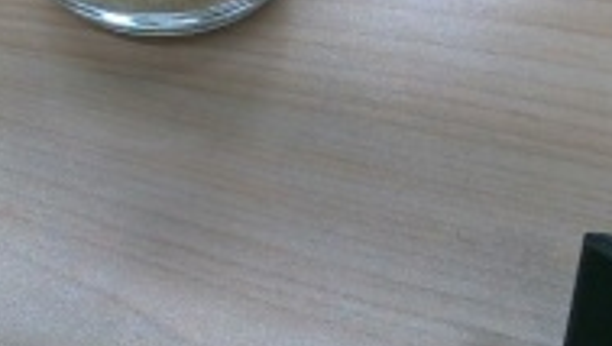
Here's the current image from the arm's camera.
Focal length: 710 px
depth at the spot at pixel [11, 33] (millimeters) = 134
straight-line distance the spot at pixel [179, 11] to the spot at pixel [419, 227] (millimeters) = 55
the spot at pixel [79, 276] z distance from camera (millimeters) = 108
